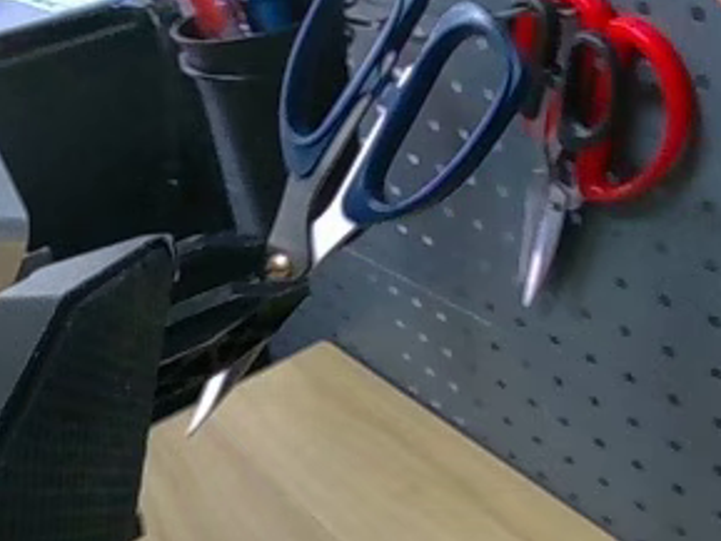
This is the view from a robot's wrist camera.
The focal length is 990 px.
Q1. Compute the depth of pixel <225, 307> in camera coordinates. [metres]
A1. 0.30 m

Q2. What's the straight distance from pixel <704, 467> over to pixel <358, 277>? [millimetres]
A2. 275 mm

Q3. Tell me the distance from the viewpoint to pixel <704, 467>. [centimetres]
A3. 41 cm

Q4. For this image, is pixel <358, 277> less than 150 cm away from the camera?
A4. Yes

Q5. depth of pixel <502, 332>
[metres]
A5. 0.51 m

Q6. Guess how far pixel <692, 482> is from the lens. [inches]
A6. 17 in

